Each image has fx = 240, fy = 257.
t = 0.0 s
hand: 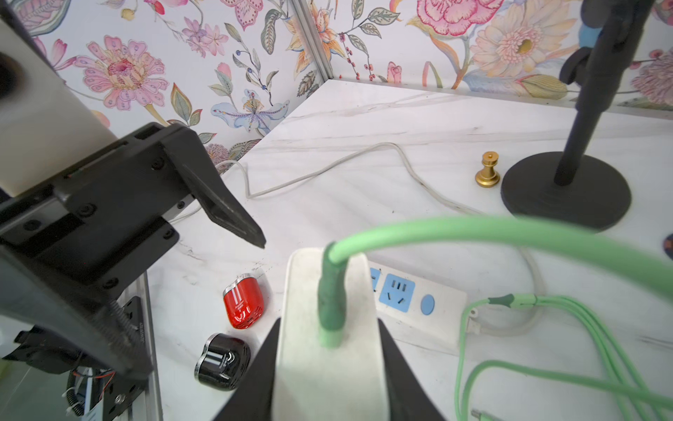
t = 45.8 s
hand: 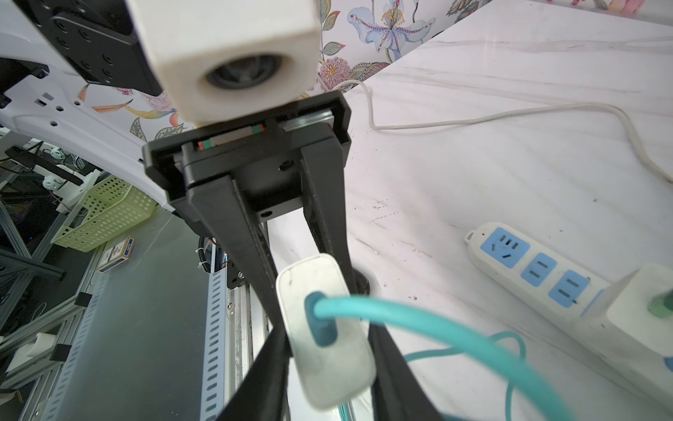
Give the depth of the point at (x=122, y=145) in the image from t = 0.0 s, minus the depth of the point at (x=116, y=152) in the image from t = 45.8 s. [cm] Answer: -15.7cm
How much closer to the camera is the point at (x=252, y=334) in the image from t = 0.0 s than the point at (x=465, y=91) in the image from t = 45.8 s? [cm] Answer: 9.8cm
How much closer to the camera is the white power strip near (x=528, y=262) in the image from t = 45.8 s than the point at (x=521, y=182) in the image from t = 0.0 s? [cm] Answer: 5.8cm
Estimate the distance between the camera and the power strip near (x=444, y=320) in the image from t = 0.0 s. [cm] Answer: ~23.6cm
